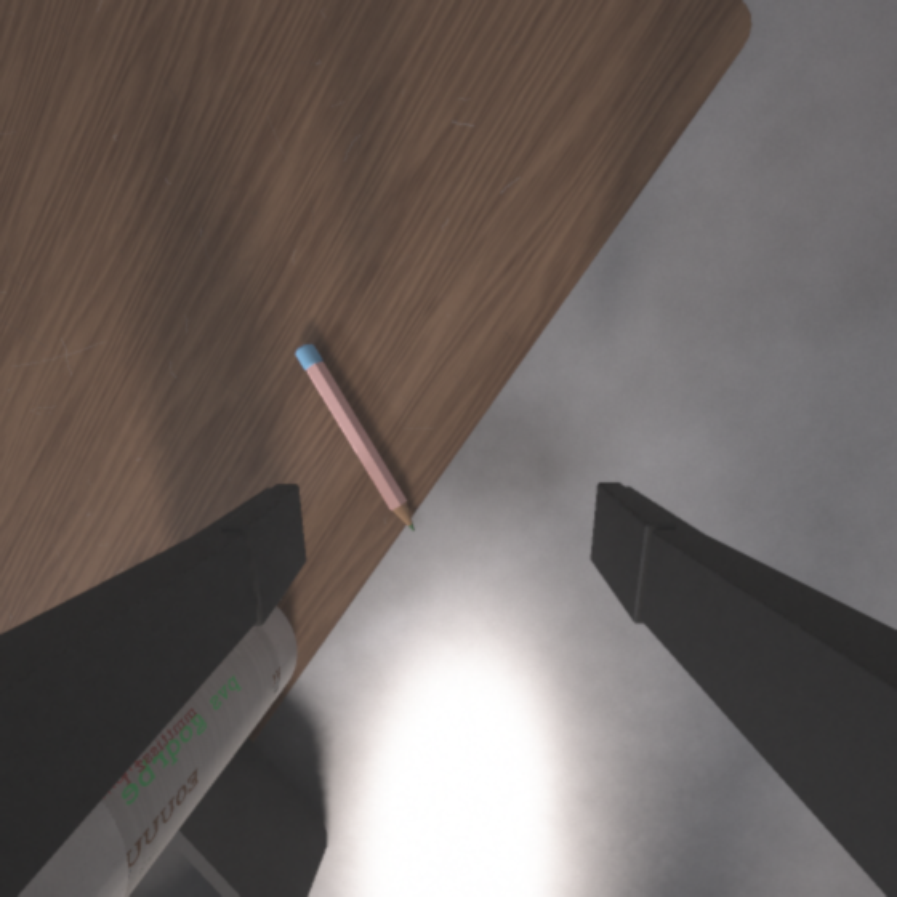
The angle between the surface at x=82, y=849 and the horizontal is 90°.
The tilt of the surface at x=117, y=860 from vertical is 0°.
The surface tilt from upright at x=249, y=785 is 0°.
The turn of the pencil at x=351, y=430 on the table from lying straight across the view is 59°.
